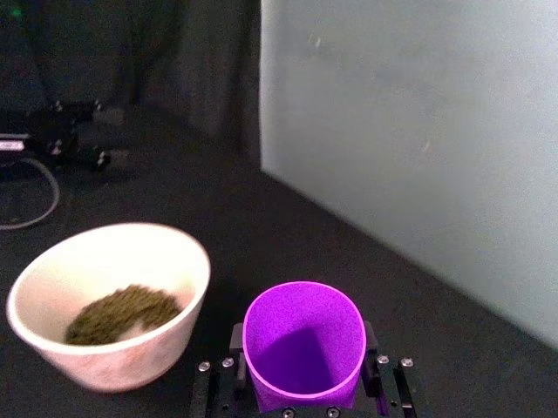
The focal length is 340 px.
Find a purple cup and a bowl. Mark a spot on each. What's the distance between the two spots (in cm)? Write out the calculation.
Purple cup: at (302, 331), depth ~ 16.9 cm
Bowl: at (101, 260), depth ~ 29.8 cm
Difference across the image ~ 16.7 cm
Depth difference = 29.8 - 16.9 = 12.9 cm
Total distance = sqrt(difference across the image**2 + depth difference**2) = sqrt(16.7**2 + 12.9**2) = 21.1 cm
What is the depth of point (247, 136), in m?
0.901
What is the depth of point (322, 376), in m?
0.173
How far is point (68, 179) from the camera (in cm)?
50.5
